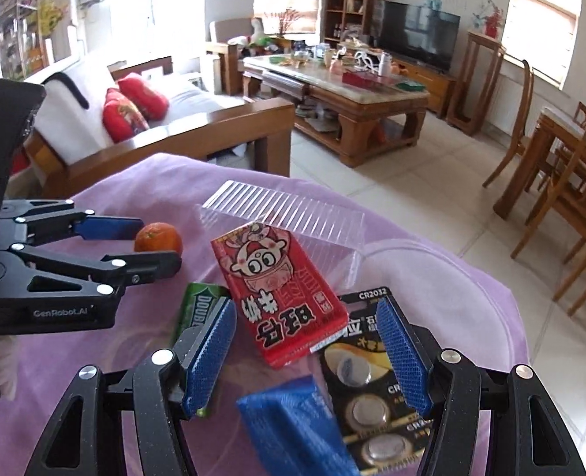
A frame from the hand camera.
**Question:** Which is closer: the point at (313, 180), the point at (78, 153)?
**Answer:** I'd say the point at (78, 153).

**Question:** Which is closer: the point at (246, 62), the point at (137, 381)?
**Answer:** I'd say the point at (137, 381).

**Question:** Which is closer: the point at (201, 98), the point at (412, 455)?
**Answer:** I'd say the point at (412, 455).

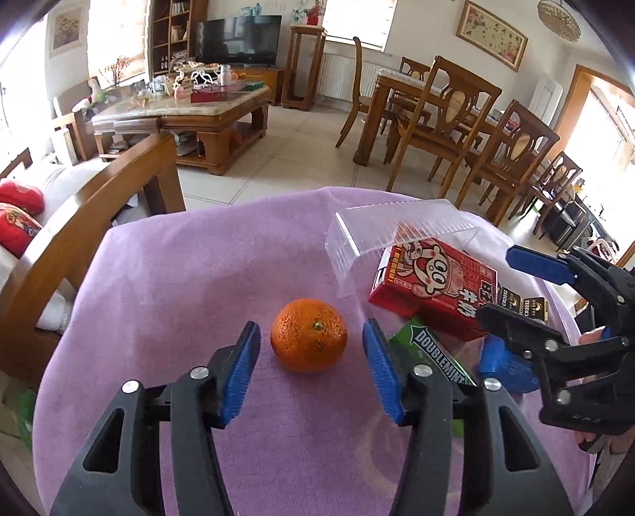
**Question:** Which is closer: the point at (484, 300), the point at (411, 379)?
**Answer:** I'd say the point at (411, 379).

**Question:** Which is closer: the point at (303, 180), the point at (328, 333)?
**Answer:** I'd say the point at (328, 333).

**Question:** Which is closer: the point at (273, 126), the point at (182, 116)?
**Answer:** I'd say the point at (182, 116).

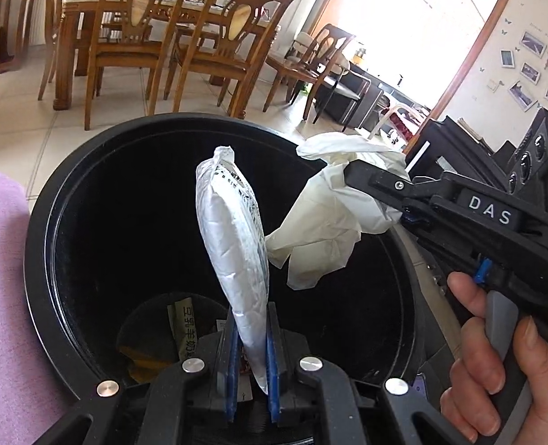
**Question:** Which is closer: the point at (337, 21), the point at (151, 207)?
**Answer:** I'd say the point at (151, 207).

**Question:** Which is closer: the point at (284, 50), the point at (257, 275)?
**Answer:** I'd say the point at (257, 275).

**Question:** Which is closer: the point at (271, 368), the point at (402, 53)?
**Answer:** I'd say the point at (271, 368).

